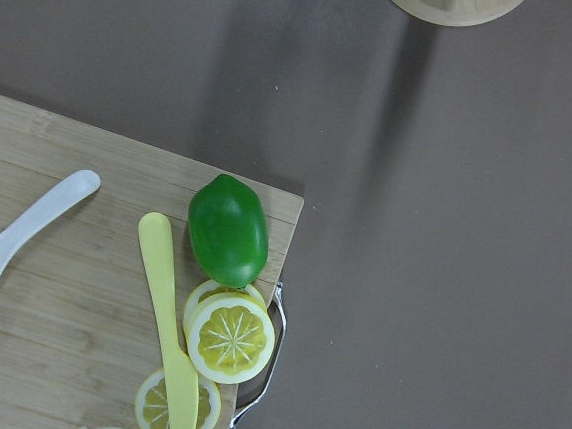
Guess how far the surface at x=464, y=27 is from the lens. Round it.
approx. 0.34 m

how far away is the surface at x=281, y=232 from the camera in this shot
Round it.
approx. 0.33 m

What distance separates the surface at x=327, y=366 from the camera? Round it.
approx. 0.34 m

